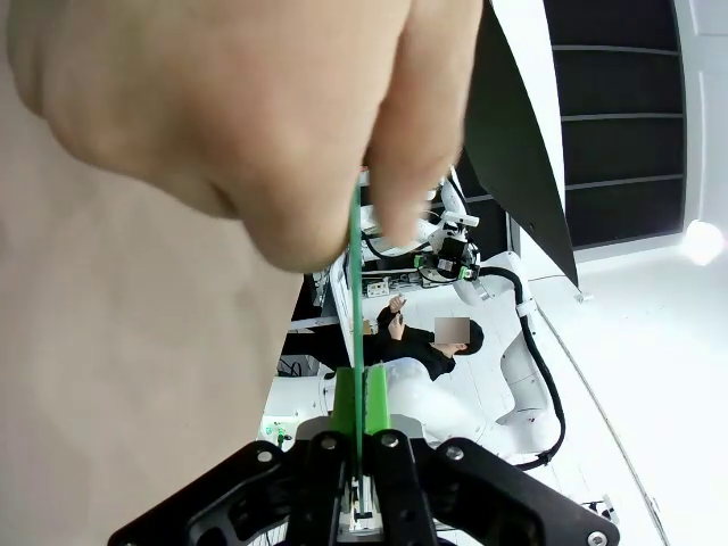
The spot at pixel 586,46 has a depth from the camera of 11.7 ft.
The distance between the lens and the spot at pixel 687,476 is 7.1 ft.
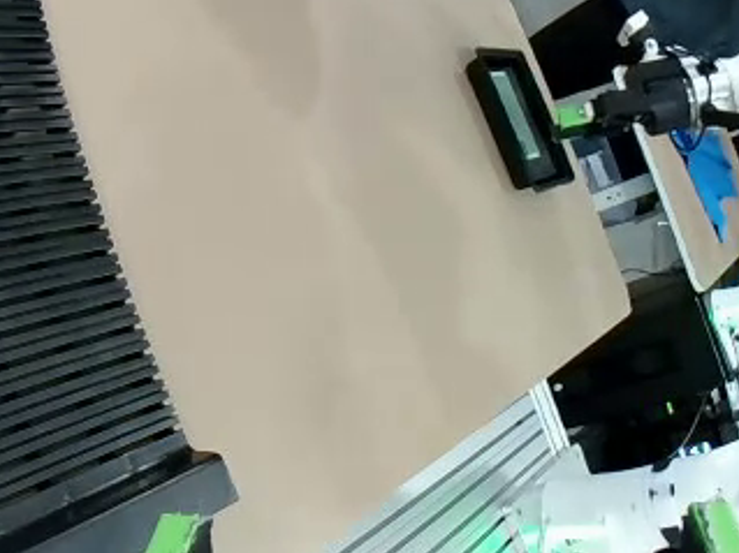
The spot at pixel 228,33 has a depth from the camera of 2.2 ft.
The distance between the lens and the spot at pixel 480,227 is 2.9 ft.
